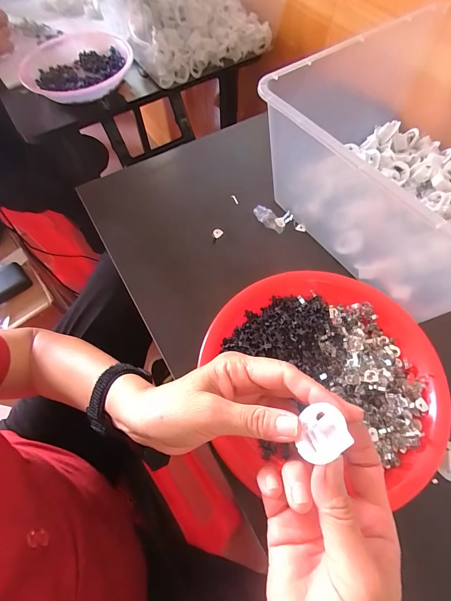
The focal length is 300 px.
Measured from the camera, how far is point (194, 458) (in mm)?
758

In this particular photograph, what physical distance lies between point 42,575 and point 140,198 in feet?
1.366

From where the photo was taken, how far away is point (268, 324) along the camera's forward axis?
0.319 meters

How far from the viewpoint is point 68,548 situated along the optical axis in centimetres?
25.6

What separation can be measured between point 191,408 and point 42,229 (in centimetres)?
97.9

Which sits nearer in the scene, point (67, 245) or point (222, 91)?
point (222, 91)

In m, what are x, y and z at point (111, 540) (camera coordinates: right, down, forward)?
(-0.123, 0.262, 0.317)

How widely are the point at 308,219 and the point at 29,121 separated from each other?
1.895ft

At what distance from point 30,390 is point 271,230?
35.1 centimetres

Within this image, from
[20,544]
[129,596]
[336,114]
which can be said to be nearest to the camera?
[20,544]

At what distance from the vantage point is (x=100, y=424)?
258 mm

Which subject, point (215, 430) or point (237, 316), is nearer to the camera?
point (215, 430)

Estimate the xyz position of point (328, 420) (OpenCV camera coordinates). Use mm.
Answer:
(60, 70, 173)

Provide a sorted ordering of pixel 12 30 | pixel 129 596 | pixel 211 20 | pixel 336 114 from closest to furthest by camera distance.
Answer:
pixel 129 596 < pixel 336 114 < pixel 211 20 < pixel 12 30

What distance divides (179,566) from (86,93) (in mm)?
721

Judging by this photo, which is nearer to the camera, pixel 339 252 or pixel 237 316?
pixel 237 316

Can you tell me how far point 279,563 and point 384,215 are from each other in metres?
0.366

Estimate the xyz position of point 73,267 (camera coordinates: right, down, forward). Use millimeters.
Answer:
(-535, -115, 1060)

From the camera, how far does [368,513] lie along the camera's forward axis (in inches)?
6.98

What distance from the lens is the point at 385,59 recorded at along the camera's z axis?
16.03 inches

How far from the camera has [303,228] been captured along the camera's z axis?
0.402 m

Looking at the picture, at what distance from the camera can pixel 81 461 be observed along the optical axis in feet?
1.239

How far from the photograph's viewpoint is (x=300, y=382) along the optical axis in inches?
7.45
